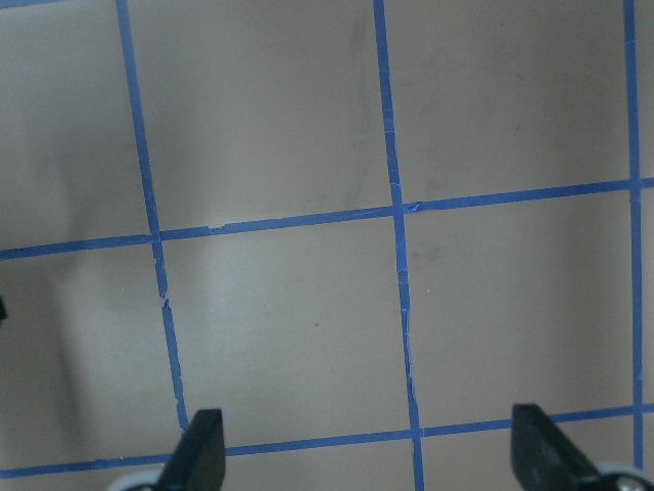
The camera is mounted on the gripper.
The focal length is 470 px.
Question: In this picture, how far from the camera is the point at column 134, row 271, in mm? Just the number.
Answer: 478

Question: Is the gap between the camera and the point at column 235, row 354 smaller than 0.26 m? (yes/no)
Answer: No

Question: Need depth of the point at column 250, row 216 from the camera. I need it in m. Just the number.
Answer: 0.471

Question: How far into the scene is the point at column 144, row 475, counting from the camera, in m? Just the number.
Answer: 0.507

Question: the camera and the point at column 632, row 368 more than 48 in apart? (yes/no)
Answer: No

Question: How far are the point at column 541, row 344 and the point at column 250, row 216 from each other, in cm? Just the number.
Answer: 32.4

